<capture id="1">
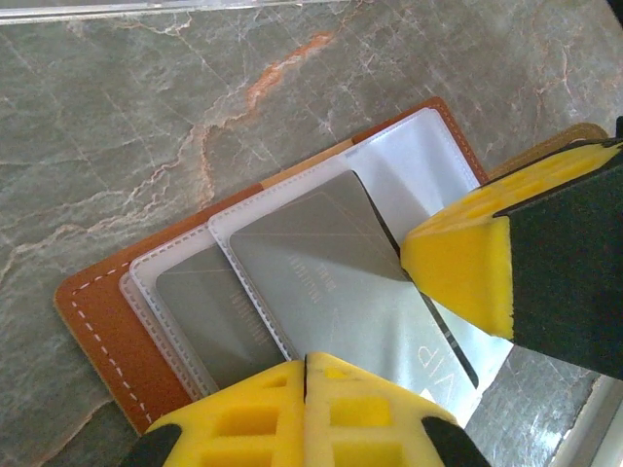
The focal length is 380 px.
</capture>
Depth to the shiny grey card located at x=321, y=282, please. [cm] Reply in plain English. The distance from the camera to the shiny grey card located at x=321, y=282 is 11 centimeters.
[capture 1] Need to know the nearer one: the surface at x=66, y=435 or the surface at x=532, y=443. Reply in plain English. Between the surface at x=532, y=443 and the surface at x=66, y=435, the nearer to the camera turns out to be the surface at x=66, y=435.
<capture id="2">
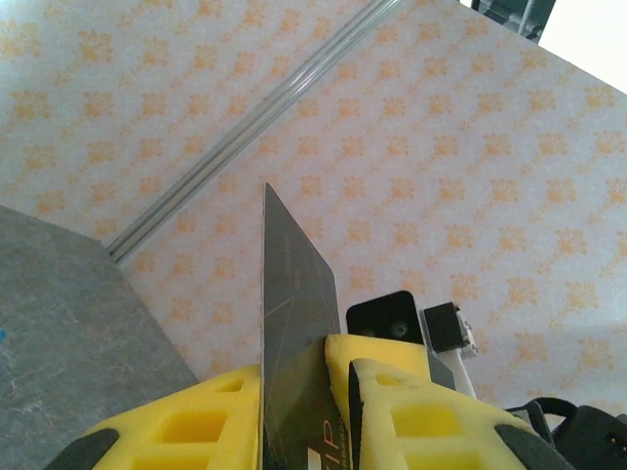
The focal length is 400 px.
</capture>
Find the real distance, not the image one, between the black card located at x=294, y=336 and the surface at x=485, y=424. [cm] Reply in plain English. The direct distance between the black card located at x=294, y=336 and the surface at x=485, y=424 works out to 5 centimeters.
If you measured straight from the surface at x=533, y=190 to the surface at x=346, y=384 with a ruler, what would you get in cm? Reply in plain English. The distance from the surface at x=533, y=190 to the surface at x=346, y=384 is 76 centimeters.
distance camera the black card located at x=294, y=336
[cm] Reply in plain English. The distance from the camera to the black card located at x=294, y=336 comes out to 10 centimeters.
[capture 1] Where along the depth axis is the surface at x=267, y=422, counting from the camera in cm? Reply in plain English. Seen from the camera, the surface at x=267, y=422 lies at a depth of 7 centimeters.
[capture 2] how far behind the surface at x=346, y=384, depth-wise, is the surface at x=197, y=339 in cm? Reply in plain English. Behind the surface at x=346, y=384, at a greater camera distance, sits the surface at x=197, y=339, by 69 centimeters.
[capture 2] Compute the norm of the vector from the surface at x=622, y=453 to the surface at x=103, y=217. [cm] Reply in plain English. Measured in 3D, the distance from the surface at x=622, y=453 to the surface at x=103, y=217 is 85 centimeters.
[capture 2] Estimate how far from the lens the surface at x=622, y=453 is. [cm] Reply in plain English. From the lens, the surface at x=622, y=453 is about 19 centimeters away.
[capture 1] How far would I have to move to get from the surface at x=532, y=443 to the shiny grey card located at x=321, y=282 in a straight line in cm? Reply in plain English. From the surface at x=532, y=443 to the shiny grey card located at x=321, y=282 it is 12 centimeters.
